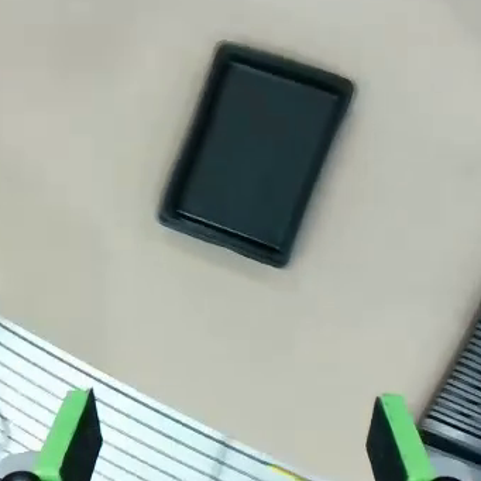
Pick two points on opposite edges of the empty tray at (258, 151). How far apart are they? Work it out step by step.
Real size ≈ 19.0 cm
Edges: (220, 244), (289, 59)
Size in pixels = √((289 - 220)² + (244 - 59)²) = 197 px
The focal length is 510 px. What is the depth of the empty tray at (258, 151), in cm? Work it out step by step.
Depth = focal length · real size / size in pixels = 510 · 19.0 / 197 = 49.2 cm
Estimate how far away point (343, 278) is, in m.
0.500
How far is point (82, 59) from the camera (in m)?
0.510
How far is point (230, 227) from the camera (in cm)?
50.8
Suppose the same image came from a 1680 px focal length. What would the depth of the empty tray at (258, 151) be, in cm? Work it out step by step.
Depth = focal length · real size / size in pixels = 1680 · 19.0 / 197 = 162.0 cm
